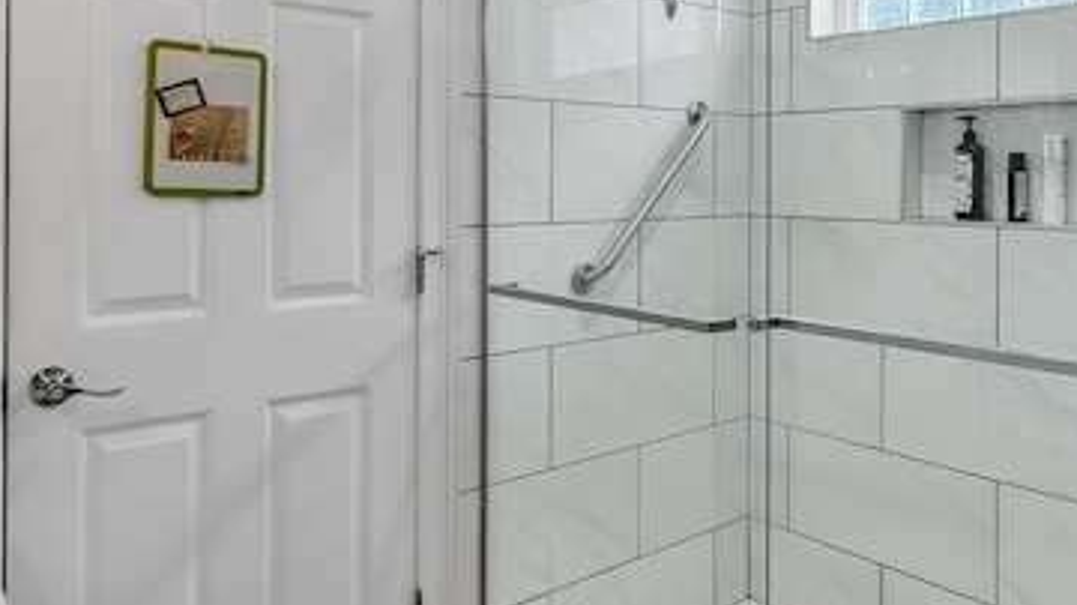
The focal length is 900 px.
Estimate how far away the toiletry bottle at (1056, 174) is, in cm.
193.3
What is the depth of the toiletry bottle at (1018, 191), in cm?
199.8
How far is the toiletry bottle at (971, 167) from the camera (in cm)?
206.1
